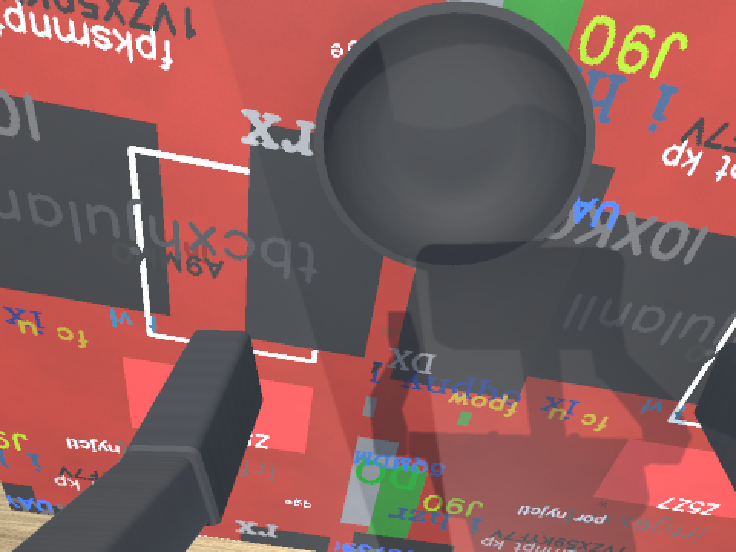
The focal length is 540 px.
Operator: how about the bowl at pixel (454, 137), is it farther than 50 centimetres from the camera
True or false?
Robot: false
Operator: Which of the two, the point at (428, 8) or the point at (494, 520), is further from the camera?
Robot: point at (494, 520)
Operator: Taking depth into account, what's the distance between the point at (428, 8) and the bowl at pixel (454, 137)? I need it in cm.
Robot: 5.1
